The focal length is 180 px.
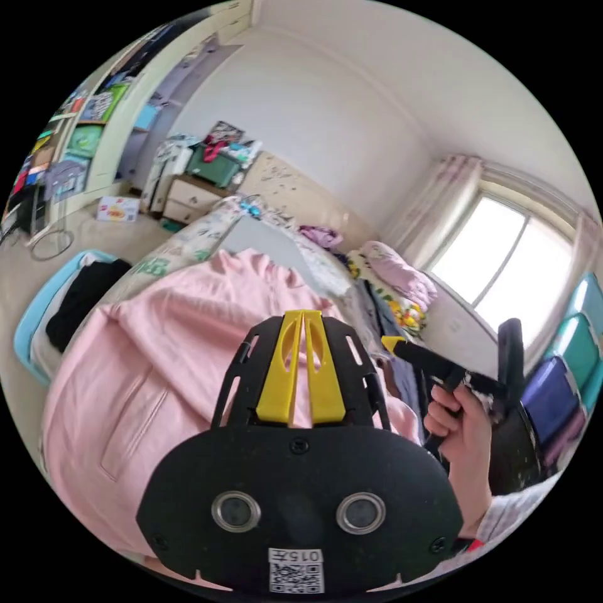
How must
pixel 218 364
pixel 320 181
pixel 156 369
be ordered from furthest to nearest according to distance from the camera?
1. pixel 320 181
2. pixel 218 364
3. pixel 156 369

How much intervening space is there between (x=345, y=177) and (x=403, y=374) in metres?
2.476

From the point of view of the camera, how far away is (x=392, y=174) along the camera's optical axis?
200.6cm

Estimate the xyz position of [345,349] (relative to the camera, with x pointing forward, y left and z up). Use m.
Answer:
(0.089, -0.022, -0.022)

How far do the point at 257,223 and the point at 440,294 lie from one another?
202.3 centimetres

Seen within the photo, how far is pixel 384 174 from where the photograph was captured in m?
2.006

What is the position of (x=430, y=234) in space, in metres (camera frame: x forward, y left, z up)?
(1.800, -1.628, 0.925)

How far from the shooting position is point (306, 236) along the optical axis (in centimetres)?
203.9

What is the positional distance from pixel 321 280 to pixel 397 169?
8.223 feet

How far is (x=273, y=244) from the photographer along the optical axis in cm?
105.0

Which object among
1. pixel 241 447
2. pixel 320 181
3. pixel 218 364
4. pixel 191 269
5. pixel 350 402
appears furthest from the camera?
pixel 320 181

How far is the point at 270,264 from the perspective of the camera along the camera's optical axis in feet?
2.133

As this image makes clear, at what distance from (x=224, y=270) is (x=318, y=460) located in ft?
1.546

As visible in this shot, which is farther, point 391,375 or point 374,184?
point 374,184

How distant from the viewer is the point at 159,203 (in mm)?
1275

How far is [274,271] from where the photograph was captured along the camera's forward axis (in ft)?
2.097

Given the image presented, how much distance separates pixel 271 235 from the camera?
118.8cm

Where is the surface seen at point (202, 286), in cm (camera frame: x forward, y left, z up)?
(36.4, 23.1, 4.8)

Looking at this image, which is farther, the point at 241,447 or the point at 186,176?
the point at 186,176

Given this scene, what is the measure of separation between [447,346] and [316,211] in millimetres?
2252

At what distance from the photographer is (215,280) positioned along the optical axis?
0.394m

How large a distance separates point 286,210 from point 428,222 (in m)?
1.881
